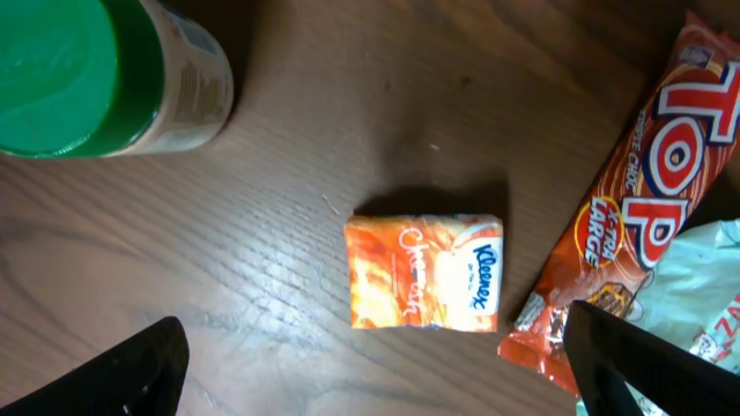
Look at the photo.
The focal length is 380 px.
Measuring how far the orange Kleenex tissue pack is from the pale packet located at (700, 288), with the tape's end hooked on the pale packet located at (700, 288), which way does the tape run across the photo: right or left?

Left.

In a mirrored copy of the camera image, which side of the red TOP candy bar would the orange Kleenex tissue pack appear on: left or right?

Right.

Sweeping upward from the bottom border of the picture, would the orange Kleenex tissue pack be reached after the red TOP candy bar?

No.

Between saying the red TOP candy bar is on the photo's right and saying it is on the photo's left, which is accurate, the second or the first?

The first.

